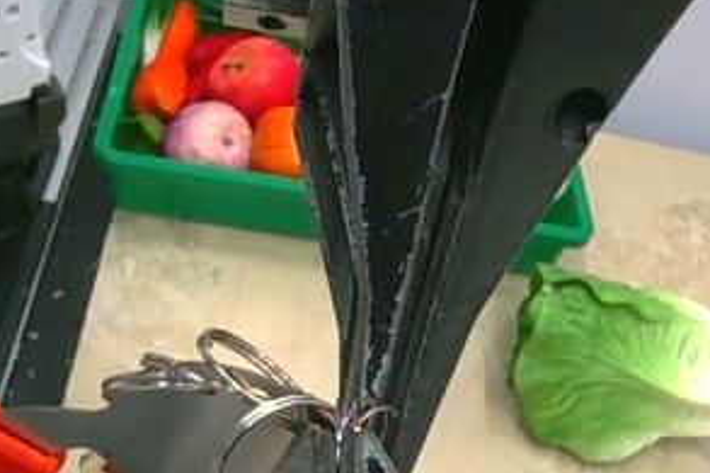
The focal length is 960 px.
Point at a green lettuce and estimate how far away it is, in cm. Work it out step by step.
Location: (616, 369)
Opposite edges: (619, 459), (657, 291)
Size in the image = √((657 - 619)² + (459 - 291)²) = 172 px
Real size ≈ 11.7 cm
Depth = focal length · real size / size in the image = 960 · 11.7 / 172 = 65.3 cm
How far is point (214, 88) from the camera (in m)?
0.729
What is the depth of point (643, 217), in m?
0.844
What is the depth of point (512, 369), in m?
0.659
